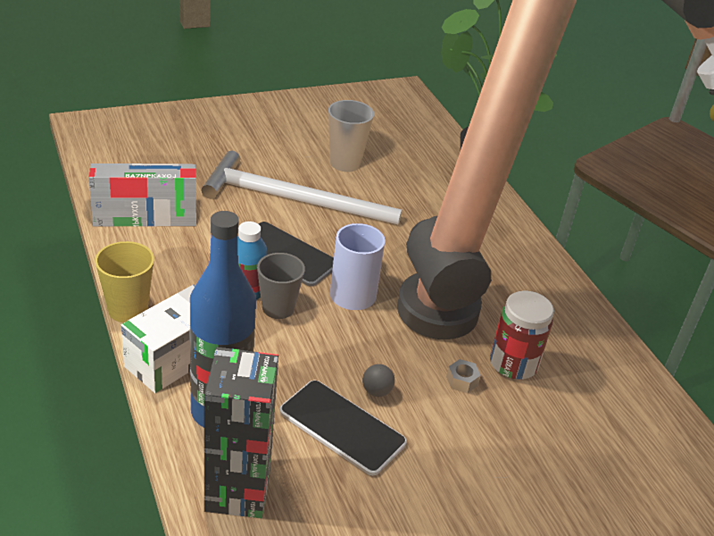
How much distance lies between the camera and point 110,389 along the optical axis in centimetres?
218.1

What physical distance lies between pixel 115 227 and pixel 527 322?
0.650 metres

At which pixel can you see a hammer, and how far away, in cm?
(293,191), 156.6 cm

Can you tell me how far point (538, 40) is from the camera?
3.632 feet

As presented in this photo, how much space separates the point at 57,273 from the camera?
2.463 metres

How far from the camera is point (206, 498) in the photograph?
1083 mm

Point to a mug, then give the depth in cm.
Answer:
[356,267], 134.0 cm

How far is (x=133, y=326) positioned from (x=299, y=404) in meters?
0.231

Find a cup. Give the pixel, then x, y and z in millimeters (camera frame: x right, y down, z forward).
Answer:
[279,293], at (-106, 35, 1320)

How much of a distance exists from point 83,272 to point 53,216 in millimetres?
256

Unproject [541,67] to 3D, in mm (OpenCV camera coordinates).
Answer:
(217, -236, 1131)

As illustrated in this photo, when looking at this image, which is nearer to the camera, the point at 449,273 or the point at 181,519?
the point at 181,519

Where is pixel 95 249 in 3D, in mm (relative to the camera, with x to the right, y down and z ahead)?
(-391, -27, 1435)

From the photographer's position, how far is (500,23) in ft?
4.955

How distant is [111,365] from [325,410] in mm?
1144

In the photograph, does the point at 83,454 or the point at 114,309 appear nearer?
the point at 114,309

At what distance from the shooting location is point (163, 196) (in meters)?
1.457

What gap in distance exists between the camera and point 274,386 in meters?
1.020

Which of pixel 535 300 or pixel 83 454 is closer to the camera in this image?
pixel 535 300

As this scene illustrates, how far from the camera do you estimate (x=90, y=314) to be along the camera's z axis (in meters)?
2.363

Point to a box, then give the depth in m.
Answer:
(143, 194), 1.450 m
